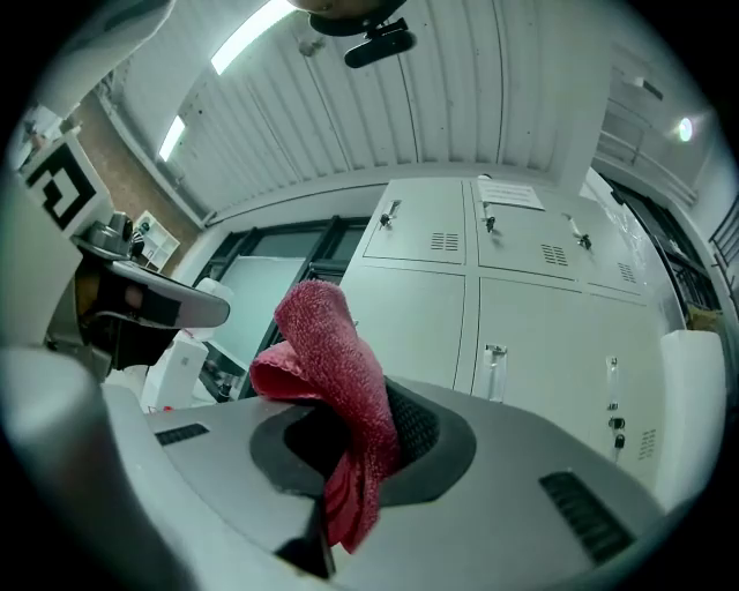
(1) Compare point 341,257 with point 408,260: which one is closer to the camera? Tell me briefly.
Solution: Should be point 408,260.
(2) What depth does the camera see point 225,274 at? Give it in millimeters. Tell me briefly.
Solution: Approximately 2287 millimeters.
(3) Can you measure point 358,284 to point 408,260? Give it in millimeters. Tell me briefly.
Solution: I'd say 137 millimeters.
(4) Is the distance from the camera to point 412,202 greater than the distance to point 358,284? True or false?
Solution: true
(5) As seen in the photo, which lies farther from the camera: point 388,339 or point 485,189? Tell me briefly.
Solution: Point 485,189 is more distant.
(6) What is the distance between point 412,202 and point 485,189, measured point to point? Give it in millimeters. Tell me briefly.
Solution: That's roughly 283 millimeters.
(7) Tell me how far it is between point 388,339 and point 341,257. Give it in millimeters. Tell me briefly.
Solution: About 1649 millimeters, straight-line.
